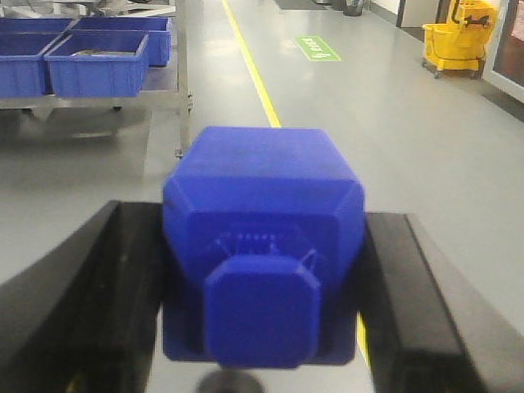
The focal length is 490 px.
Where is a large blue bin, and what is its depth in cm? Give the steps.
Position in the image: (263, 203)
Endpoints: (170, 246), (358, 250)
Apparent span = sqrt((358 - 170)^2 + (250 - 246)^2) = 188 px
Physical span ≈ 3.6 cm
Depth = focal length * physical span / apparent span = 490 * 3.6 / 188 = 9.4 cm
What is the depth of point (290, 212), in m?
0.089
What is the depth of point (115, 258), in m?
0.092
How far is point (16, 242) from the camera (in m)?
1.672
